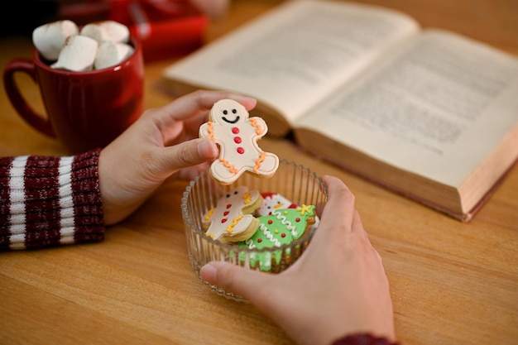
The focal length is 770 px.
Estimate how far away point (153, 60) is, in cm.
83.4
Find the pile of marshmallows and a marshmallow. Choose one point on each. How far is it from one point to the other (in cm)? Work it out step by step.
Pile of marshmallows: pixel (83, 45), depth ≈ 60.8 cm
Marshmallow: pixel (107, 31), depth ≈ 64.0 cm
Difference across the image ≈ 2.1 cm
Depth difference = 64.0 - 60.8 = 3.2 cm
Straight-line distance = √(difference across the image² + depth difference²) = √(2.1² + 3.2²) = 3.8 cm
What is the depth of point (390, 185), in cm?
65.8
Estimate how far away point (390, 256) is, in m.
0.59
